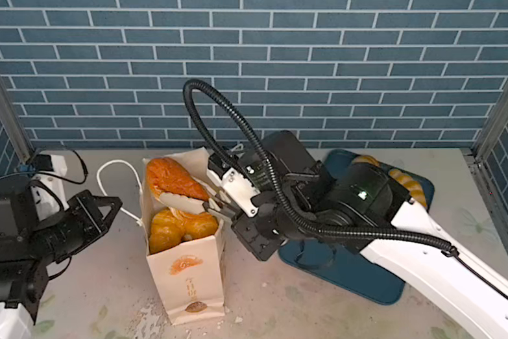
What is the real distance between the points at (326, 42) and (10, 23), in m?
0.680
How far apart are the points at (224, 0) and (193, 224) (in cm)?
45.6
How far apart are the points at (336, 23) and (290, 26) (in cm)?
9.8
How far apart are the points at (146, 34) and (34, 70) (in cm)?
28.8
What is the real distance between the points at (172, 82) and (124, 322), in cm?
55.1
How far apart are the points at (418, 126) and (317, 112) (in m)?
0.272
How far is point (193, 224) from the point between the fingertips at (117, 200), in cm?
18.1
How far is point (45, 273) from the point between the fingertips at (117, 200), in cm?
20.2
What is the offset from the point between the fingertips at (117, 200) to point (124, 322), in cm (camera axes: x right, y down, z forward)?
-3.3, 24.2, 18.4
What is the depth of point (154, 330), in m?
0.931
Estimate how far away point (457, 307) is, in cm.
45.9
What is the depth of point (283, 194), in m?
0.495
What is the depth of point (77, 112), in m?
1.202
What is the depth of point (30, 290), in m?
0.536
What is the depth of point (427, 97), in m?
1.163
